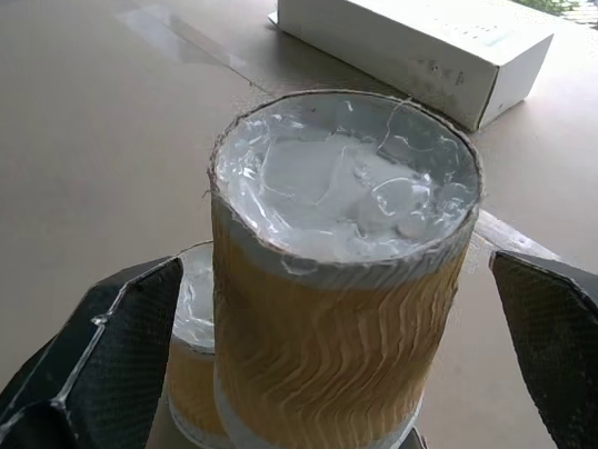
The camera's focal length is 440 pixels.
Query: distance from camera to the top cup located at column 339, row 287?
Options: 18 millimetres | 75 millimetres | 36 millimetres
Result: 75 millimetres
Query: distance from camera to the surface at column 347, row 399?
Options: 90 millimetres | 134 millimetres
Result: 90 millimetres
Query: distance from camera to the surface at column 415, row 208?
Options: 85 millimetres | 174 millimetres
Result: 85 millimetres
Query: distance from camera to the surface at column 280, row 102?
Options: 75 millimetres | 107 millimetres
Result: 107 millimetres
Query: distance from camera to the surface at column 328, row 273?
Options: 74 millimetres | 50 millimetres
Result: 74 millimetres
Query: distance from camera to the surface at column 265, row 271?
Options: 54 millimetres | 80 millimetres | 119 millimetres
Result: 80 millimetres
